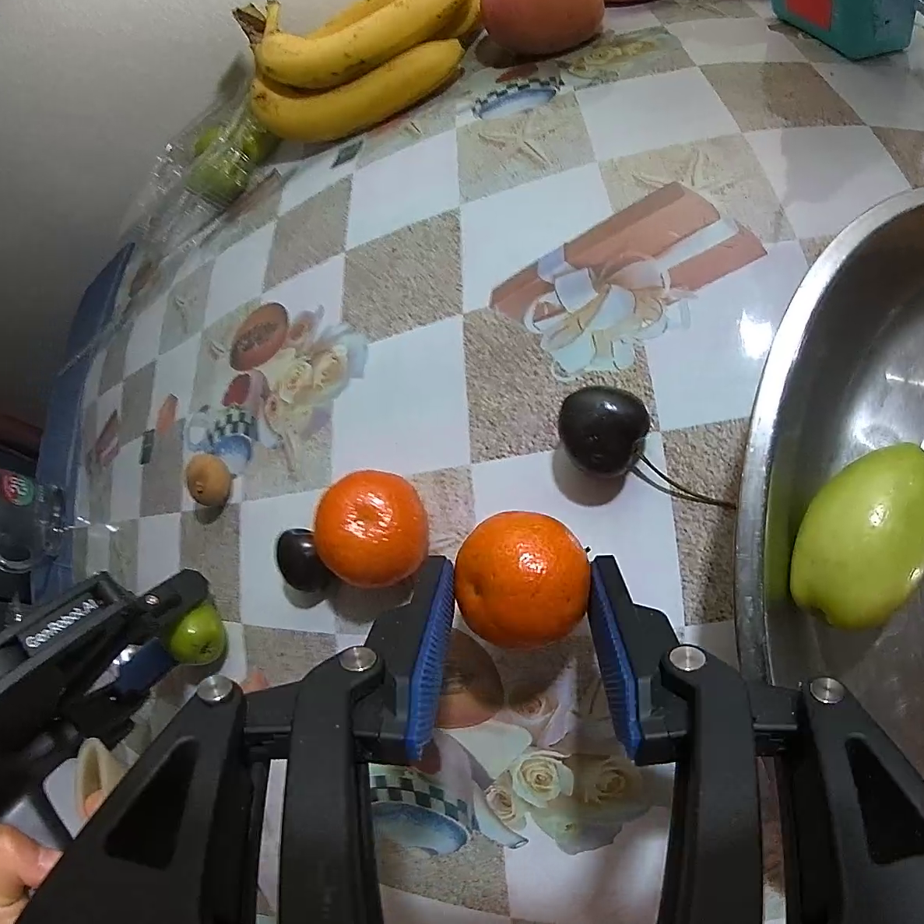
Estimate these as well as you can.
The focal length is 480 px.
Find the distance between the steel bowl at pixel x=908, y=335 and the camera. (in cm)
Roughly 11.6 cm.
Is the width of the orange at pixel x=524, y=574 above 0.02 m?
Yes
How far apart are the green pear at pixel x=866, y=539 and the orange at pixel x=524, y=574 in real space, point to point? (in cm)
Straight line: 8.2 cm.
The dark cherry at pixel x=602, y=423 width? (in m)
The dark cherry at pixel x=602, y=423: about 0.026 m.
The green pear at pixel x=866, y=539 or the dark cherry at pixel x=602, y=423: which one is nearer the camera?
The green pear is the nearer one.
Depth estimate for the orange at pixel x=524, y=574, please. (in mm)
It's about 105 mm away.
